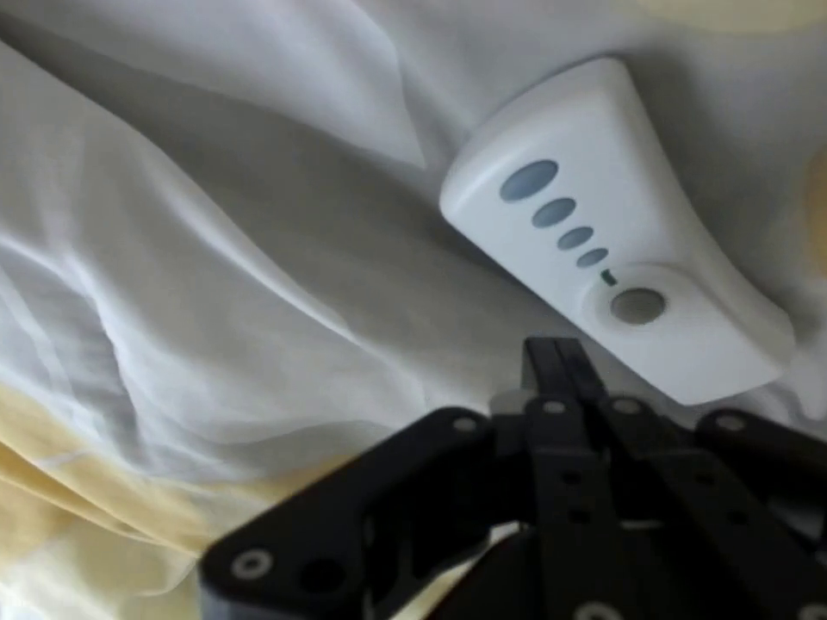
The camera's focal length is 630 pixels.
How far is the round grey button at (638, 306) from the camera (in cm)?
18.3
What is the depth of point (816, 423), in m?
0.24
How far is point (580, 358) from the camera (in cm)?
15.2
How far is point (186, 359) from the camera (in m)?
0.18
